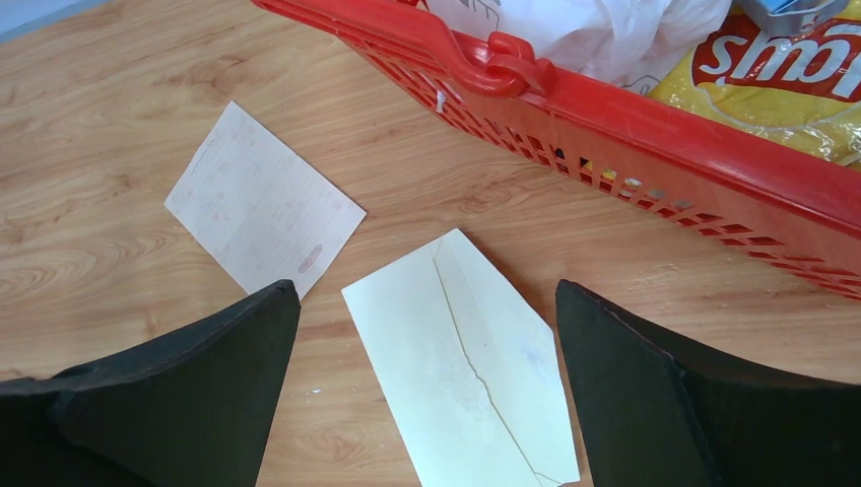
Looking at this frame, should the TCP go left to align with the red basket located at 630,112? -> No.
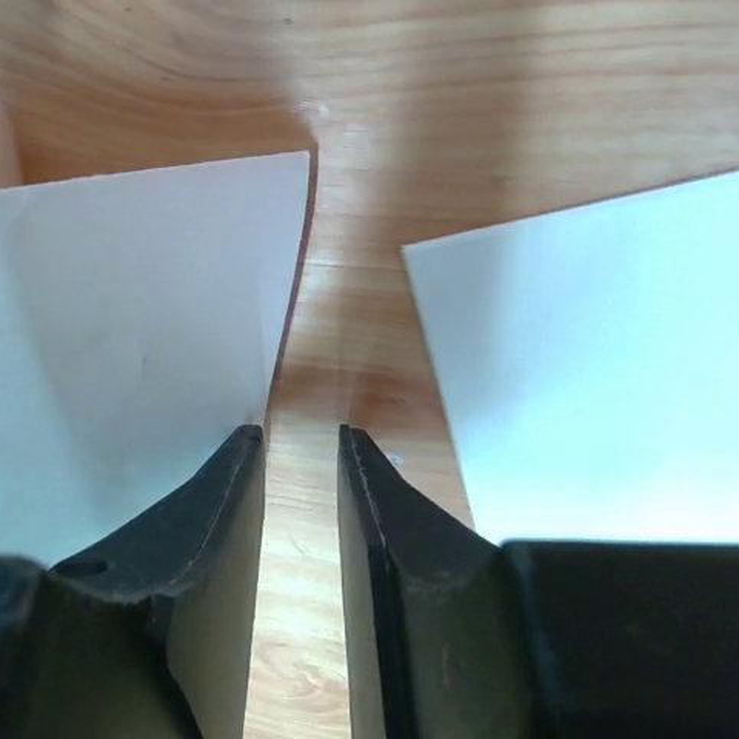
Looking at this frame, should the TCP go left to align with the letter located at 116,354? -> Yes.
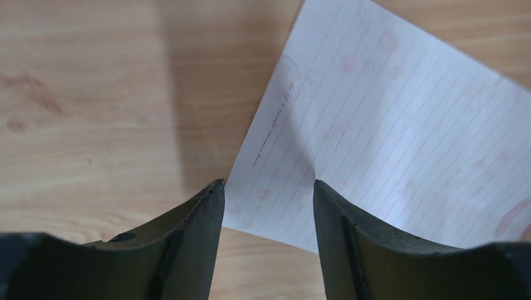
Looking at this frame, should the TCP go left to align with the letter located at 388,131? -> No.
